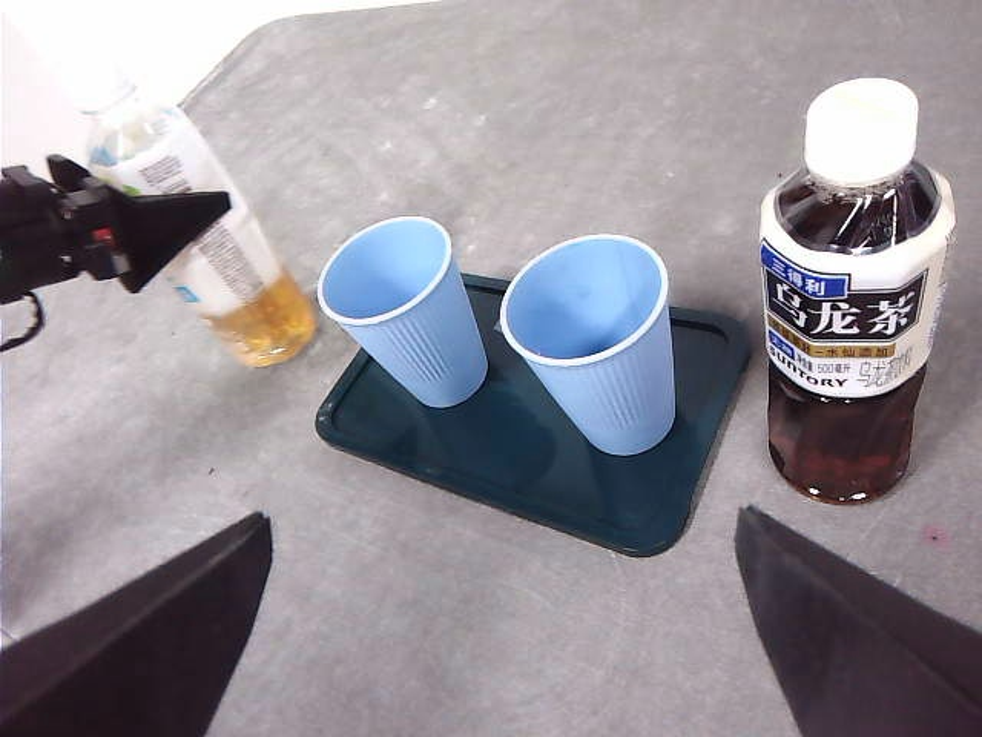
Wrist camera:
Lining the jaws up with the bottle at (856,229) requires a translation of eleven centimetres right and three centimetres up.
Depth-wise, along the approach, the tray at (502,449) lies in front of the fingers by twenty-eight centimetres.
Projected onto the approach axis, the distance from the fingertips to the bottle at (856,229) comes to twelve centimetres.
